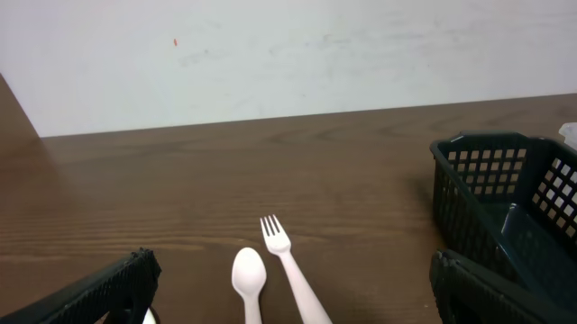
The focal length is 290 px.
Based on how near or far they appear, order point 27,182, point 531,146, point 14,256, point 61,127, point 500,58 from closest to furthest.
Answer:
1. point 531,146
2. point 14,256
3. point 27,182
4. point 500,58
5. point 61,127

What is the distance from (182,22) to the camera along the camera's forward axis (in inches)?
20.34

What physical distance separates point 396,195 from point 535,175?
14.6cm

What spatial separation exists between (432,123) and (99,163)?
60.4cm

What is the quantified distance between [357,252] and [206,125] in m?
0.432

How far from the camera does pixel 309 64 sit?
559mm

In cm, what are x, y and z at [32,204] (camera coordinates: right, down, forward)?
(-37.5, 6.2, 42.0)

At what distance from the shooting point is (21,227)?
0.381m

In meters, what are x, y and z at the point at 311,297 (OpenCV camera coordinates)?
(0.018, 0.121, 0.261)

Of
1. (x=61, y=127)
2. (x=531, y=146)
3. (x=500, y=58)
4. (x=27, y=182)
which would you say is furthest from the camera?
(x=61, y=127)

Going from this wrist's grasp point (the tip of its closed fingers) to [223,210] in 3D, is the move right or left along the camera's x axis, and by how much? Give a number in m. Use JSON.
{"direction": "left", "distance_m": 0.087}

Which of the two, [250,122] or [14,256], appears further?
[250,122]

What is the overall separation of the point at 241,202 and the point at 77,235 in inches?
8.01

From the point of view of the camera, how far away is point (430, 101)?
0.607 meters

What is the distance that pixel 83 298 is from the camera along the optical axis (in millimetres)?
67

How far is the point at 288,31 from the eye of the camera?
0.526m

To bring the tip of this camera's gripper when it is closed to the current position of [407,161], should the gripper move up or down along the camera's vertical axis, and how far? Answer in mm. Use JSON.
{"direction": "up", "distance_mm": 35}

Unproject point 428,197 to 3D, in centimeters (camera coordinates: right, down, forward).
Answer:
(17.3, 4.4, 36.7)

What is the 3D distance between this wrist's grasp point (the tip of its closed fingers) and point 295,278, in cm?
19.9

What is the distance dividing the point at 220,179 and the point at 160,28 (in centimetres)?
30.7

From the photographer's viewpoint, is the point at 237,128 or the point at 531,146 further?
the point at 237,128

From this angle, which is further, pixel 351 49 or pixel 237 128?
pixel 237 128

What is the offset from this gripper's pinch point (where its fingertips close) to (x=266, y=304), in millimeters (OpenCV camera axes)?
(-21, 94, 167)

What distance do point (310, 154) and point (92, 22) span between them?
1.486 ft

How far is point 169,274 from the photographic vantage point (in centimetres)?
29.7

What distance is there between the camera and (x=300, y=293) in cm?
26.5

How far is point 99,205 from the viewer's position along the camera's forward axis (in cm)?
40.7
